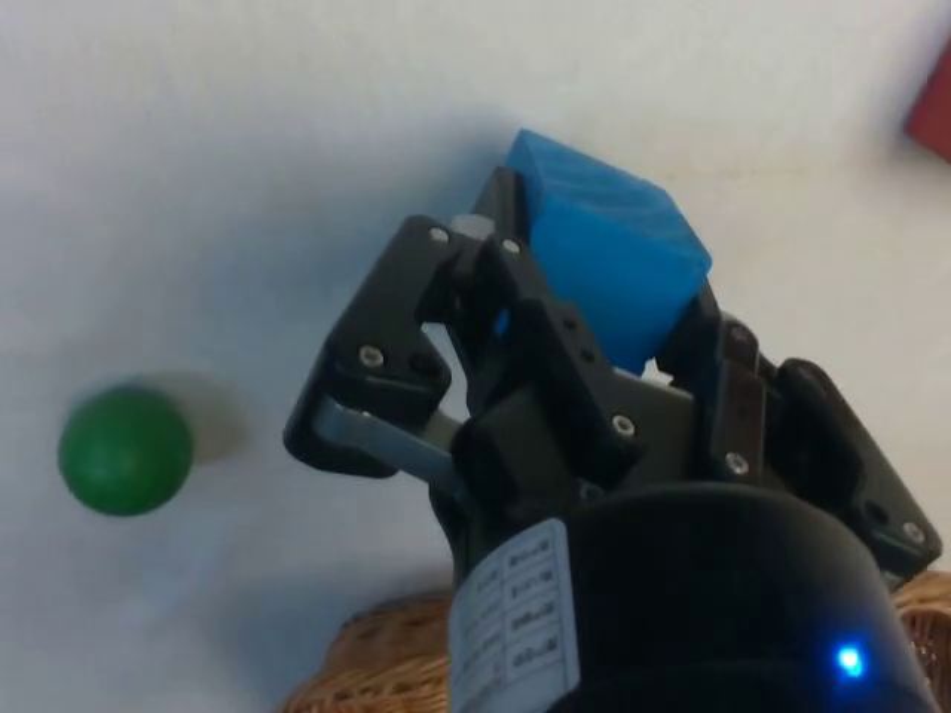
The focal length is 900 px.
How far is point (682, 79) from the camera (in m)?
0.277
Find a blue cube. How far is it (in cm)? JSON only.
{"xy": [618, 253], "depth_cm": 21.2}
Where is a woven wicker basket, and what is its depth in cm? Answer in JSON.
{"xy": [388, 660], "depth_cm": 34.7}
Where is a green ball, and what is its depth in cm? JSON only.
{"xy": [127, 449], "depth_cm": 28.7}
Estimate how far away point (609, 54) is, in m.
0.269
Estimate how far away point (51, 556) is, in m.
0.357
